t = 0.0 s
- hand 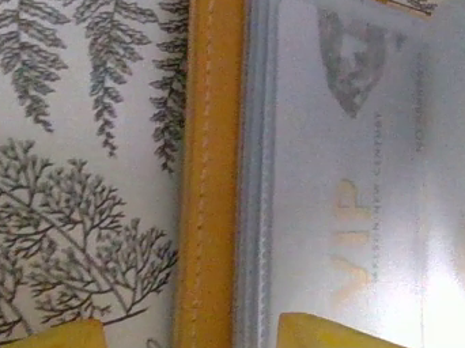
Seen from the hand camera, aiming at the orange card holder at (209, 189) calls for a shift up.
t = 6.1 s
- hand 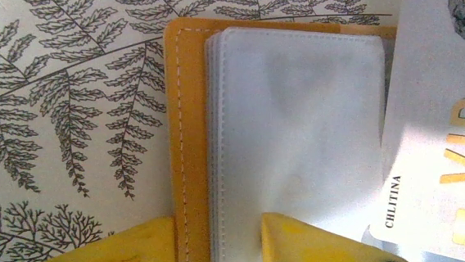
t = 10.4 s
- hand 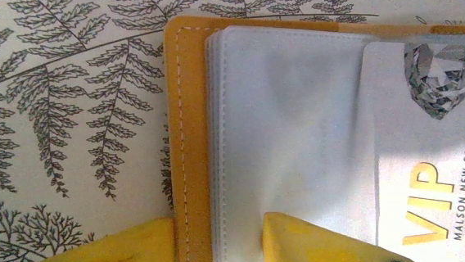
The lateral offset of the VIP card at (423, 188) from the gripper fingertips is 7.4 cm right.
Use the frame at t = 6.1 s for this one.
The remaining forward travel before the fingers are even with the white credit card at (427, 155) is 1.3 cm.
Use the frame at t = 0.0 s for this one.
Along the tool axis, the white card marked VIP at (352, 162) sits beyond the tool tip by 3.4 cm.
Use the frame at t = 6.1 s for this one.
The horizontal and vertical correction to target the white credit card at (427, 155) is 6.5 cm right and 1.8 cm up.
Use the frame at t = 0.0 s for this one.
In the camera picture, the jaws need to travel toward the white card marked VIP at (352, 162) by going up.
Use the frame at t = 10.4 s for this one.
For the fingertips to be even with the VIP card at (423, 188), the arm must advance 2.2 cm.
